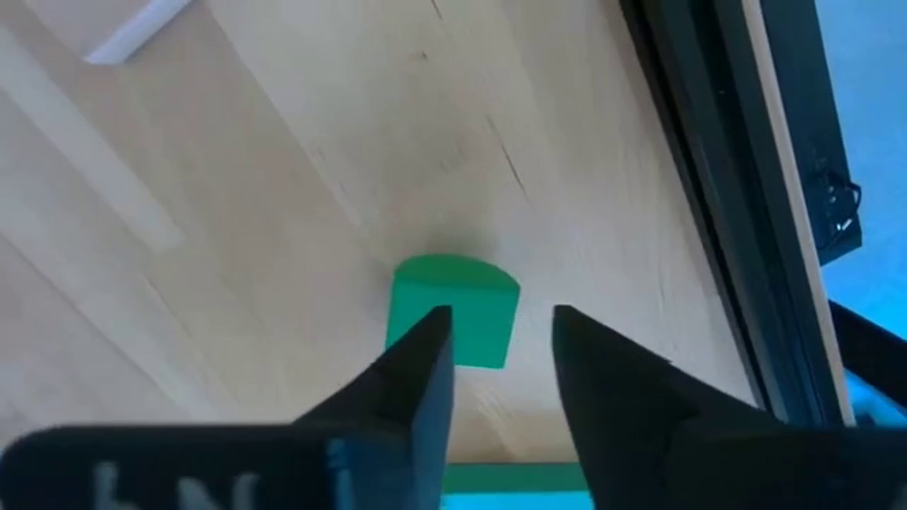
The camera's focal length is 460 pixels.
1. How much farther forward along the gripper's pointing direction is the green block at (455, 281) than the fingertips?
1.3 inches
